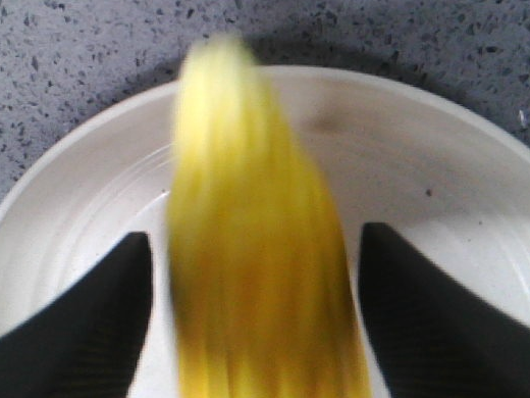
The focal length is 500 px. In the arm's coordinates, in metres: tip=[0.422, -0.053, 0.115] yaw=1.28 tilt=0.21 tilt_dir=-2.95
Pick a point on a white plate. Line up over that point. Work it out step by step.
White plate: pixel (413, 162)
Going straight down, the gripper lands at: (258, 258)
Gap right in the picture ≈ 0.040 m
Gap up in the picture ≈ 0.019 m
Picture right, in the arm's axes = (cos(yaw), sin(yaw)) = (cos(1.28), sin(1.28)) = (0.287, 0.958)
Picture up, in the arm's axes = (-sin(yaw), cos(yaw)) = (-0.958, 0.287)
Move = gap right × picture right + gap up × picture up = 0.040 × (0.287, 0.958) + 0.019 × (-0.958, 0.287) = (-0.007, 0.044) m
New position = tip + move = (0.422, -0.053) + (-0.007, 0.044) = (0.415, -0.009) m
Length of the move = √((-0.007)² + 0.044²) = 0.045 m
Lined up before moving (within 0.02 m)? 0.045 ≥ 0.02, so no
